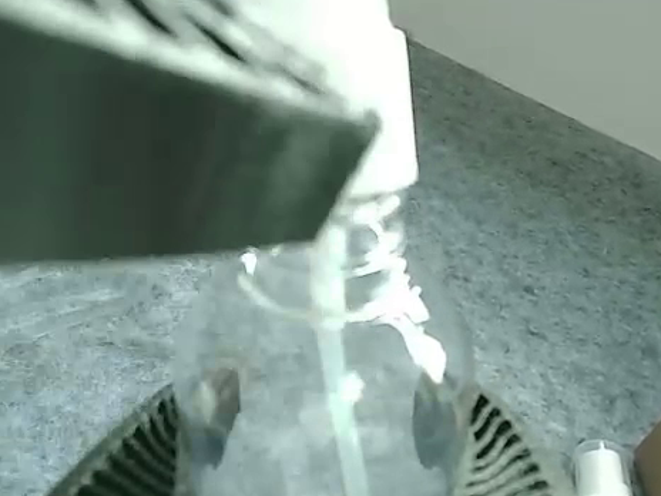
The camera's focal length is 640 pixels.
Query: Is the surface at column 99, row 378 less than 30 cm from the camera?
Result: yes
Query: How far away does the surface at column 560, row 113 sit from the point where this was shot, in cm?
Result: approximately 47.3 cm
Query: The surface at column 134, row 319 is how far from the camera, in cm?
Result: approximately 25.5 cm
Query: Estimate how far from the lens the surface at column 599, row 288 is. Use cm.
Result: approximately 33.9 cm
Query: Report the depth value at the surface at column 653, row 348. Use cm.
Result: approximately 31.5 cm
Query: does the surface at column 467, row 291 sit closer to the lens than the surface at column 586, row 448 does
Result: no
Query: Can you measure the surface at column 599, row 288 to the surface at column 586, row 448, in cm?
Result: approximately 10.7 cm
